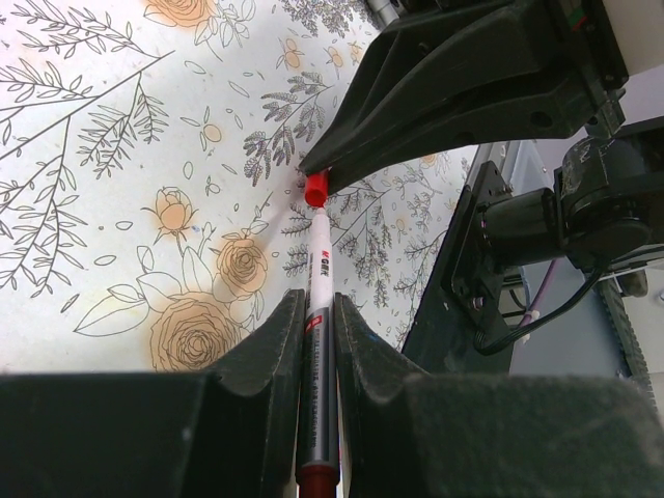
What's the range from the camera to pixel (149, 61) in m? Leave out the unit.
0.178
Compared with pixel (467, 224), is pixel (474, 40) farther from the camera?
no
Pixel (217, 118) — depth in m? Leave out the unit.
0.197
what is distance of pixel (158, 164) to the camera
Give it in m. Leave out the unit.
0.169
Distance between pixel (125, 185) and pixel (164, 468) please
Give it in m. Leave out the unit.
0.150
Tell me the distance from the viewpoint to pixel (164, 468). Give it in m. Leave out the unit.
0.029
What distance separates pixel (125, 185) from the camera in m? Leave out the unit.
0.158
